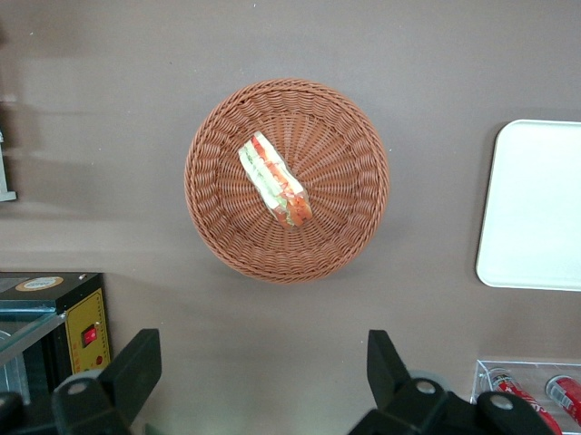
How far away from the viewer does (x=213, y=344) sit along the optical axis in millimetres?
616

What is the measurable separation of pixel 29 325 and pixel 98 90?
1.150 ft

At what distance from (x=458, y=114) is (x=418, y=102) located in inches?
2.50

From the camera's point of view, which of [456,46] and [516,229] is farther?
[516,229]

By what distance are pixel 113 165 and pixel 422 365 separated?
61.9 centimetres

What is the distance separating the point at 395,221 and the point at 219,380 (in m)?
0.417

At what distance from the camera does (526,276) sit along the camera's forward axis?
22.55 inches

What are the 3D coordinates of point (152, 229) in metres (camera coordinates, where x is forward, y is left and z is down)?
(0.578, 0.231, 0.012)

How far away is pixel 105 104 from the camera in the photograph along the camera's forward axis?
21.30 inches

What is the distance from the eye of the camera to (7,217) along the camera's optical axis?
1.904 ft

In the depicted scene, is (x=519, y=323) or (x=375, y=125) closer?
(x=375, y=125)

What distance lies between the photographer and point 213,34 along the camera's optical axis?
1.698 feet

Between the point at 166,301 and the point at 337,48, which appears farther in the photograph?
the point at 166,301

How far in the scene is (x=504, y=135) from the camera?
0.529 m

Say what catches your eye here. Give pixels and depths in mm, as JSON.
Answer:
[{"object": "basket", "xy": [349, 217], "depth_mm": 546}, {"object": "sandwich", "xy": [274, 179], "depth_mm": 449}]

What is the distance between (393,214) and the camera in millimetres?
562

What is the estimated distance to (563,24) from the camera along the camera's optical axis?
1.647ft

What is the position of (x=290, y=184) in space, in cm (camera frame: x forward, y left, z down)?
(43.9, 0.4, -4.7)
